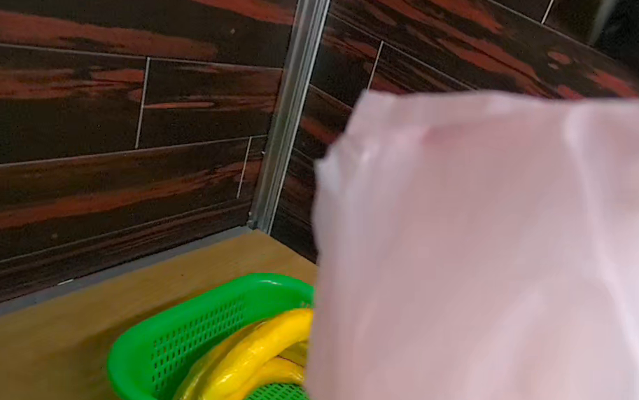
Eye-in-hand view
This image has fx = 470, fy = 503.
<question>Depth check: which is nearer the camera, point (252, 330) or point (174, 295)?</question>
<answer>Point (252, 330)</answer>
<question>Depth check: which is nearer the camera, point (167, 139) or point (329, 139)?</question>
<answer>Point (167, 139)</answer>
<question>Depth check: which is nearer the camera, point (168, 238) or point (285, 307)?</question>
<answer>Point (285, 307)</answer>
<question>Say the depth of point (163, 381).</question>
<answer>About 51.2 centimeters</answer>
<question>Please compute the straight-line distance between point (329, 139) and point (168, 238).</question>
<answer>About 30.3 centimeters</answer>
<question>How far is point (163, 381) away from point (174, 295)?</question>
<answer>About 19.3 centimeters</answer>
